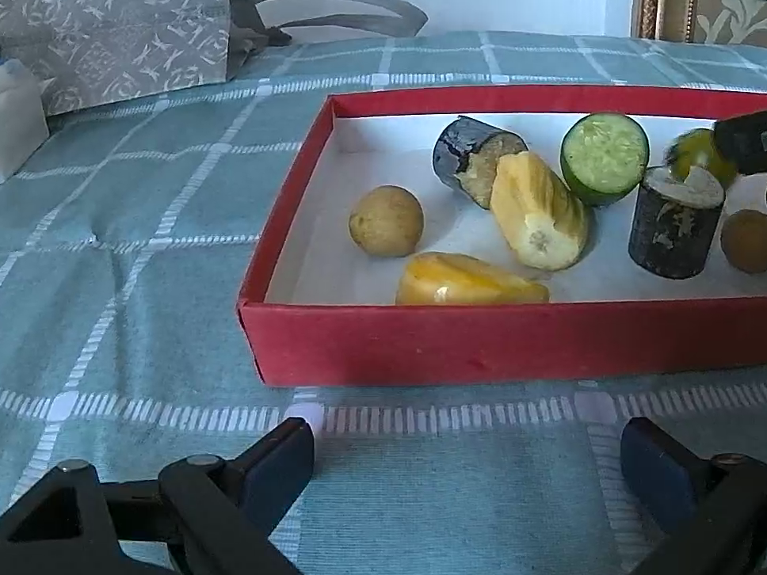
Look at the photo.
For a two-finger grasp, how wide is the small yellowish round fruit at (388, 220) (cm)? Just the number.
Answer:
2.9
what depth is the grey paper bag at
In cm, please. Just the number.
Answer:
39.0
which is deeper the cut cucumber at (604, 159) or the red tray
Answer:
cut cucumber
